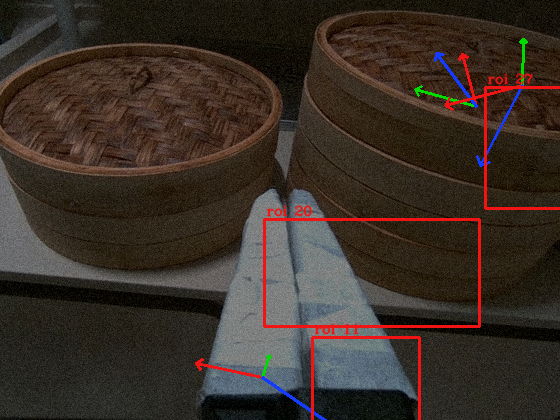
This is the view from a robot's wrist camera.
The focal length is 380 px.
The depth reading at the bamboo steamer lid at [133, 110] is 13.1 inches.
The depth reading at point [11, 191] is 13.9 inches.
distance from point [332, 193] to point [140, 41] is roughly 22.0 inches
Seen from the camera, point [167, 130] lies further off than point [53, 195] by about 2.2 inches.
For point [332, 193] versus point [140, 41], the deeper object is point [140, 41].
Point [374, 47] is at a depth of 13.0 inches.
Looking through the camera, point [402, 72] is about 11.8 inches away.
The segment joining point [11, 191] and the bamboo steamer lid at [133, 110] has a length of 6.0 inches.
